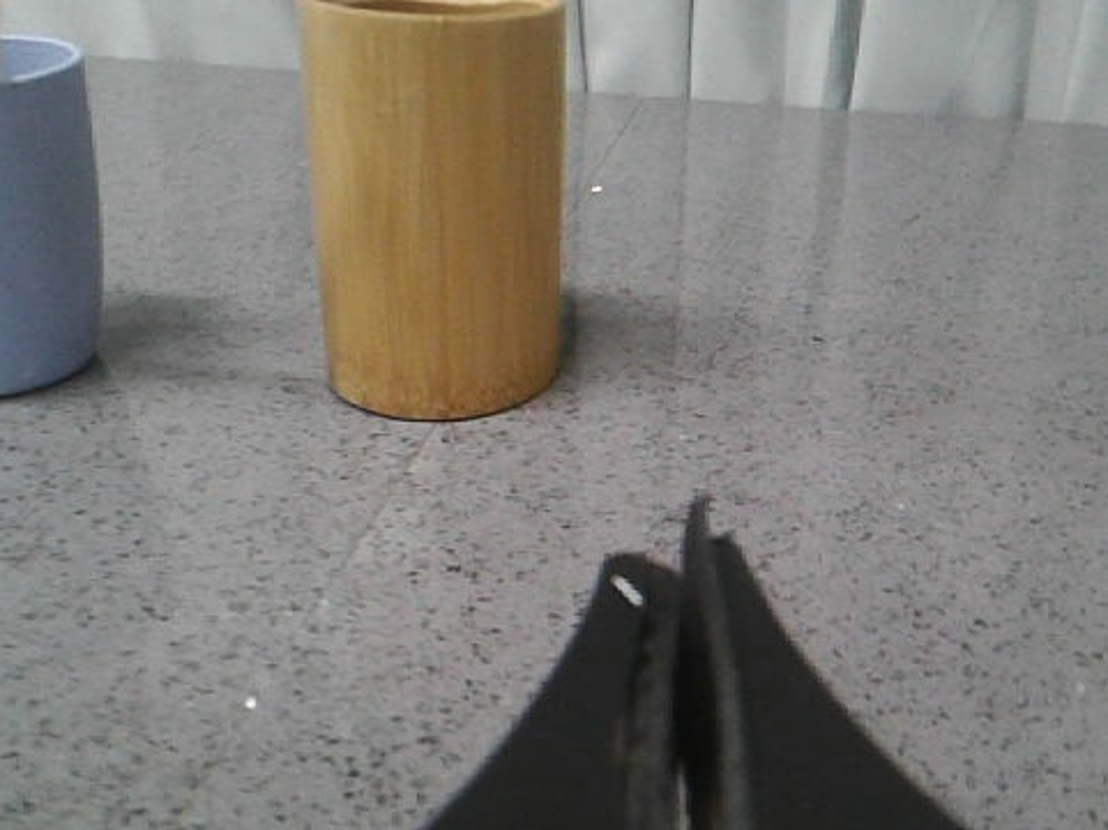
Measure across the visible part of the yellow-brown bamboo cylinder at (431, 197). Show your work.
True span ≈ 7.6 cm
Opposite edges: (314, 197), (560, 197)
Span in pixels = 560 − 314 = 246 px
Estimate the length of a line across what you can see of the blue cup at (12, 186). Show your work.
True span ≈ 11.8 cm
Opposite edges: (12, 38), (12, 393)
Span in pixels = 393 − 38 = 355 px
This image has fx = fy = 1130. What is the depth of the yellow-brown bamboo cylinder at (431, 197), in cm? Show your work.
Distance from the camera = focal length × true span ÷ span in pixels = 1130 × 7.6 ÷ 246 = 34.9 cm
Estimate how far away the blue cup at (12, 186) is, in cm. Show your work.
Distance from the camera = focal length × true span ÷ span in pixels = 1130 × 11.8 ÷ 355 = 37.6 cm
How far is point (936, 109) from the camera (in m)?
0.74
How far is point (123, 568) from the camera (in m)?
0.30
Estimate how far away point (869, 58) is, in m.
0.73
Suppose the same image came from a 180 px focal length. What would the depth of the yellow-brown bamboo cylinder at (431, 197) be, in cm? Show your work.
Distance from the camera = focal length × true span ÷ span in pixels = 180 × 7.6 ÷ 246 = 5.6 cm
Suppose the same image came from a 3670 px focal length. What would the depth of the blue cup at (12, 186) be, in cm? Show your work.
Distance from the camera = focal length × true span ÷ span in pixels = 3670 × 11.8 ÷ 355 = 122.0 cm
